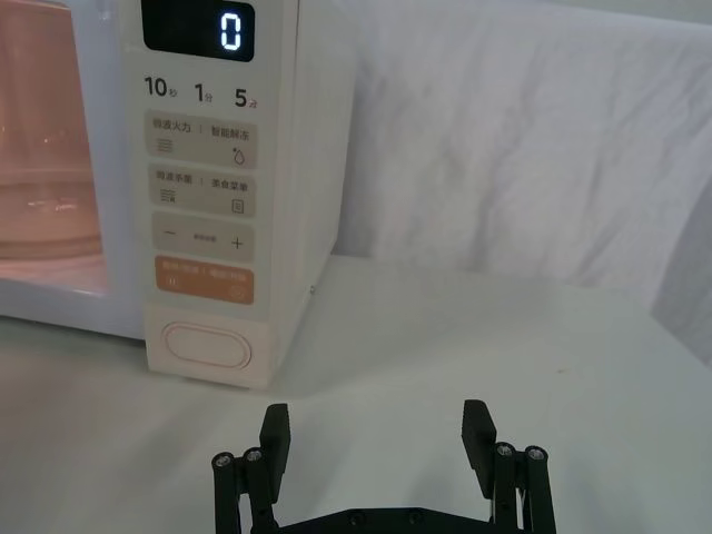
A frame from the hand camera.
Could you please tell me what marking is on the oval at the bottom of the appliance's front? It is marked with a rounded outline that has a second outline inside it.
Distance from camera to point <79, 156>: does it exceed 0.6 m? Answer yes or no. no
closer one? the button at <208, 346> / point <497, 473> point <497, 473>
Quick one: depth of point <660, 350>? 0.415 m
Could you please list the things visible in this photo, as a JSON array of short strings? ["microwave oven", "white table", "white cloth backdrop", "black gripper"]
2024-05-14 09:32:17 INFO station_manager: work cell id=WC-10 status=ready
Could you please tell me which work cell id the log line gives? WC-10
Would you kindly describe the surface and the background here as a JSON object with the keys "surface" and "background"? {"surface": "smooth white tabletop", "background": "wrinkled white cloth"}
